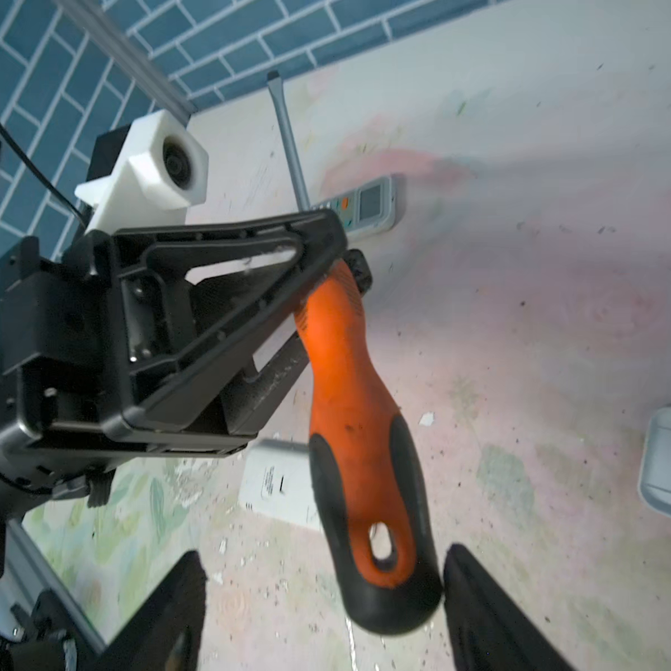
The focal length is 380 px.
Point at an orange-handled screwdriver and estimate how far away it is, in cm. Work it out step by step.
Location: (362, 455)
Opposite edges: (310, 462), (411, 436)
Size in the image = √((411 - 310)² + (462 - 436)²) = 104 px
Physical size ≈ 2.6 cm
Depth = focal length · physical size / size in the image = 380 · 2.6 / 104 = 9.5 cm
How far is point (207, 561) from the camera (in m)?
0.365
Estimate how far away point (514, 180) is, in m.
0.314
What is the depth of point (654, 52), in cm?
28.5
